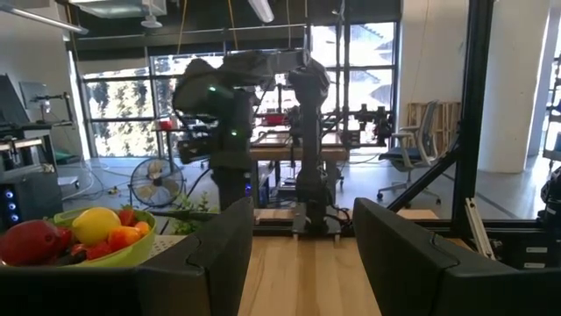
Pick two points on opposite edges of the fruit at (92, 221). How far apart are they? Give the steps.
Real size ~ 3.9 cm
Edges: (84, 210), (105, 238)
Size in pixels = sqrt((105 - 84)**2 + (238 - 210)**2) = 35 px
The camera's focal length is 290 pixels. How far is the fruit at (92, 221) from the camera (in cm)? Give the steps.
Depth = focal length * real size / size in pixels = 290 * 3.9 / 35 = 32.3 cm
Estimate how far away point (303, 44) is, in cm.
418.9
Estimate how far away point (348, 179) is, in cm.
382.8
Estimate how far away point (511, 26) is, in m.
3.487
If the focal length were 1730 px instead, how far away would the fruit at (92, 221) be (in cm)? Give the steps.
Depth = focal length * real size / size in pixels = 1730 * 3.9 / 35 = 192.8 cm
